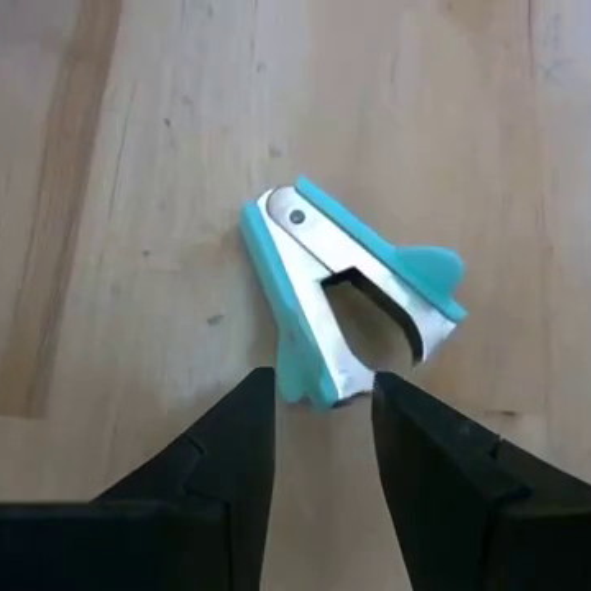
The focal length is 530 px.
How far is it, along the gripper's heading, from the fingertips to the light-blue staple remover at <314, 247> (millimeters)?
23 mm or so.
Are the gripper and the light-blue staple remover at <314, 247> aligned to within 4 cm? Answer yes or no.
yes
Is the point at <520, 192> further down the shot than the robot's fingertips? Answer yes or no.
No.
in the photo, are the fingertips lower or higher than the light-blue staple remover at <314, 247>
In the photo, the fingertips appear lower than the light-blue staple remover at <314, 247>.
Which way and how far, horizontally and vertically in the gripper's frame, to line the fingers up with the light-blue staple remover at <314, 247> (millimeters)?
It's 2 mm left and 25 mm up in the gripper's frame.
